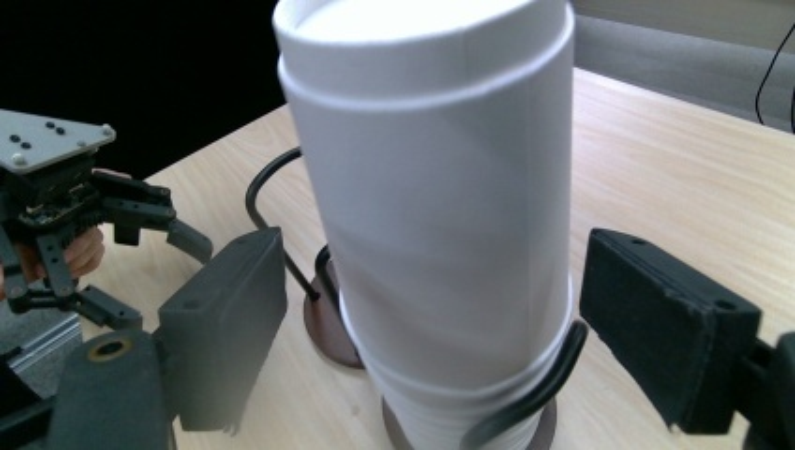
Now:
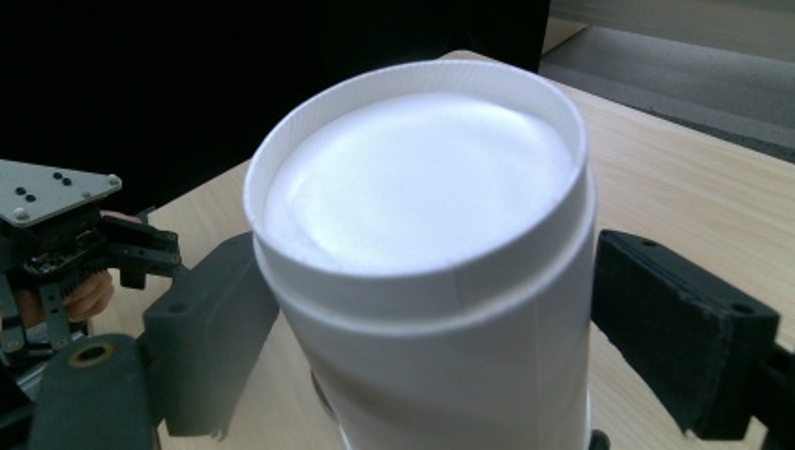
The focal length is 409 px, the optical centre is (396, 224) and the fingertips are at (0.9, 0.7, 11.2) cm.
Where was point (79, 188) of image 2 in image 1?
[74, 137]
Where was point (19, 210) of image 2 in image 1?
[17, 156]
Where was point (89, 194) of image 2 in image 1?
[84, 143]
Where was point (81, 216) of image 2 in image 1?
[76, 166]
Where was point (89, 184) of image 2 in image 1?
[83, 134]
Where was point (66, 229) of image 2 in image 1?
[61, 180]
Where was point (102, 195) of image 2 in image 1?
[97, 145]
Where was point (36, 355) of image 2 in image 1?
[38, 302]
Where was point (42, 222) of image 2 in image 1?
[39, 169]
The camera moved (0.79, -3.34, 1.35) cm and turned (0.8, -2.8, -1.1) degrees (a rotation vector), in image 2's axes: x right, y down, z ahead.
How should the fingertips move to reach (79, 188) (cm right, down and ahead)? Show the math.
In image 1: (74, 137)
Lens distortion: small
Without the rotation = (74, 137) rotated by (-0.8, 2.8, 1.1) degrees = (108, 140)
Shift in y = 140 - 188 = -48 px
Pixels from centre = 140 - 224 = -84 px
Depth = (focal length * move down - pixels from centre * move ahead) / shift = (409 * (-3.34) - (-84) * 1.35) / (-48) = (-1366.06 - (-113.4)) / (-48) = -1252.66 / (-48) = 26.1 cm
Right of the camera ≈ -20.4 cm
Down from the camera ≈ -2.3 cm
Offset = (right, down, depth) - fingertips = (-20.4, -2.3, 26.1) - (0.9, 0.7, 11.2) = (-21.3, -3.0, 14.9) cm
Would closing now pinch that exact spot? no
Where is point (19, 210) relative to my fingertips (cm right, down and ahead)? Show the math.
In image 1: (17, 156)
Lens distortion: small
Without the rotation = (17, 156) rotated by (-0.8, 2.8, 1.1) degrees = (55, 158)
Shift in y = 158 - 210 = -52 px
Pixels from centre = 158 - 224 = -66 px
Depth = (focal length * move down - pixels from centre * move ahead) / shift = (409 * (-3.34) - (-66) * 1.35) / (-52) = (-1366.06 - (-89.1)) / (-52) = -1276.96 / (-52) = 24.6 cm
Right of the camera ≈ -22.9 cm
Down from the camera ≈ -0.8 cm
Offset = (right, down, depth) - fingertips = (-22.9, -0.8, 24.6) - (0.9, 0.7, 11.2) = (-23.8, -1.5, 13.4) cm
Would closing now pinch that exact spot? no
